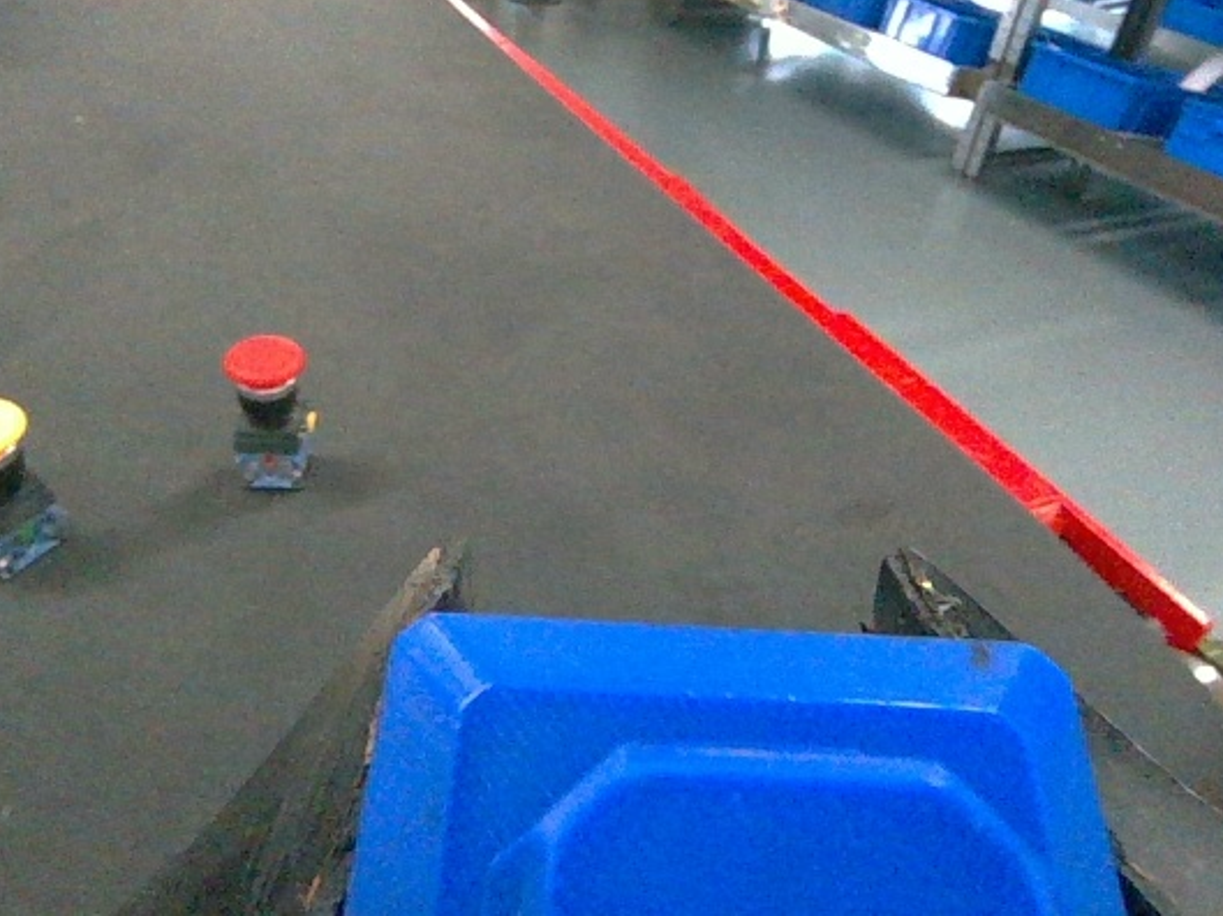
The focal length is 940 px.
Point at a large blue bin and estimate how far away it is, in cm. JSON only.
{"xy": [565, 766], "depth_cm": 6.0}
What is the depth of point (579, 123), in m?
1.019
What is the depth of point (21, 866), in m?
0.330
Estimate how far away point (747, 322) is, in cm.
71.1
